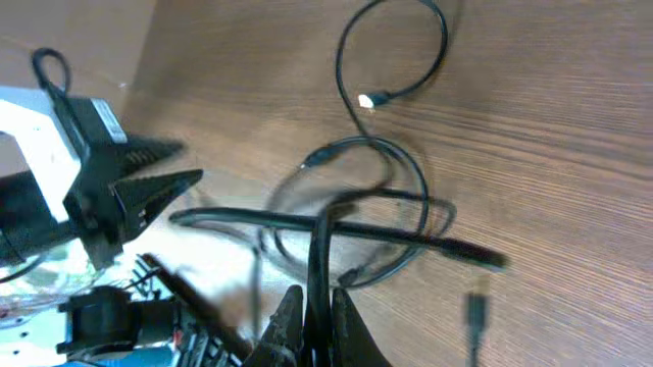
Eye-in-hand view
Query: Now determine: point [24, 207] or the metal-tipped plug at pixel [364, 100], which is farther from the camera?
Result: The metal-tipped plug at pixel [364, 100].
Query: How far does point [528, 350] lie from the point of view of this shot? Answer in mm.
Result: About 255 millimeters.
Query: Which has the larger distance to the camera, point [516, 52] or point [280, 51]?
Result: Point [280, 51].
Query: So how far away from us is point [488, 89] in this picture? Answer in mm.
Result: About 312 millimeters.
Query: Estimate depth: point [265, 232]. Answer in mm.
Result: About 461 millimeters.
